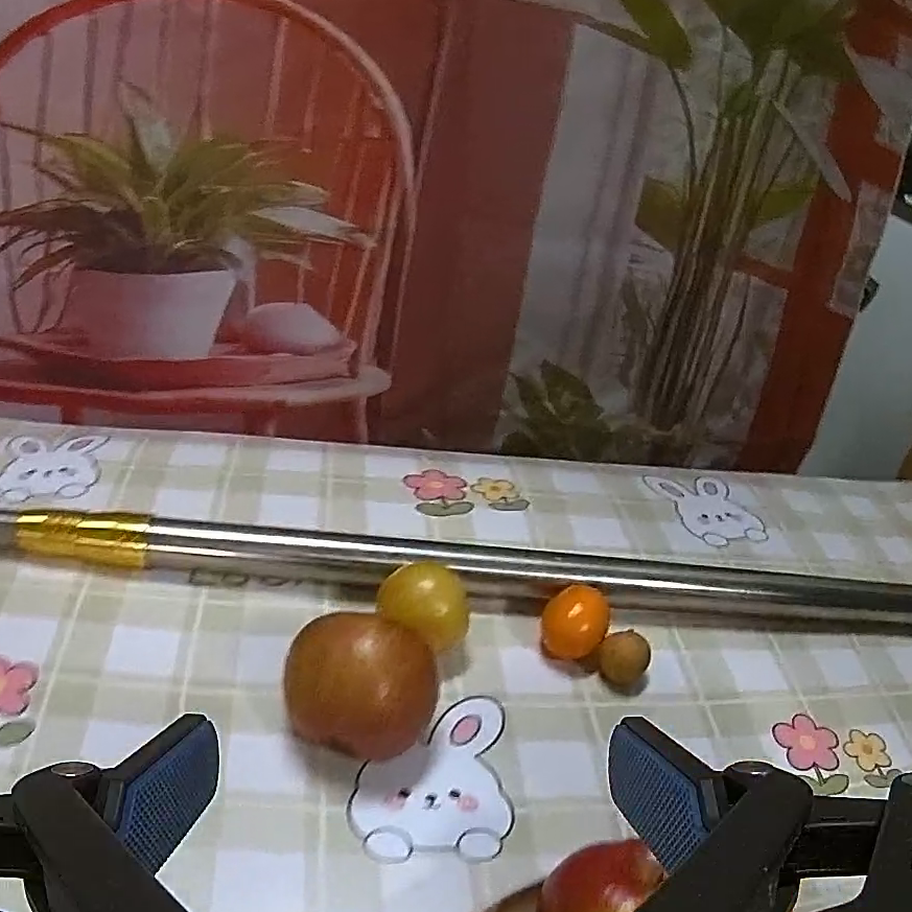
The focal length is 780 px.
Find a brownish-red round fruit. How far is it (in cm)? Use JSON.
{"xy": [358, 683], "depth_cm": 30.5}
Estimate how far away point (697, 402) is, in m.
0.764
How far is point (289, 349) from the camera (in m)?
0.680
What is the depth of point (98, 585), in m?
0.395
